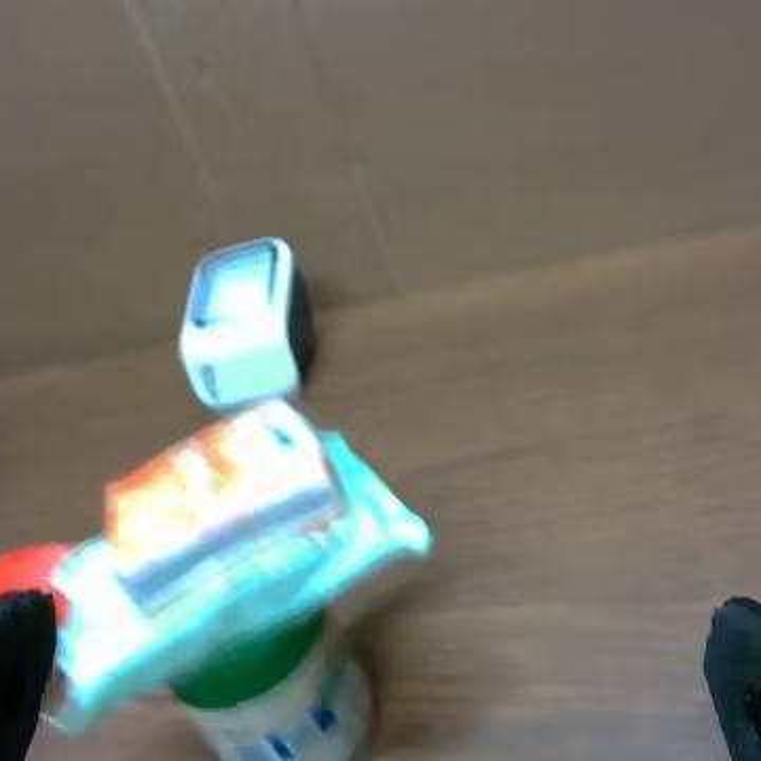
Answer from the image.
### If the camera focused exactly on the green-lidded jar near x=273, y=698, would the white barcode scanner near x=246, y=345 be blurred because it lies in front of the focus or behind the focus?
behind the focus

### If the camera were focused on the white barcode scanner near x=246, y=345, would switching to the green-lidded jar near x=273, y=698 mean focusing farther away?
no

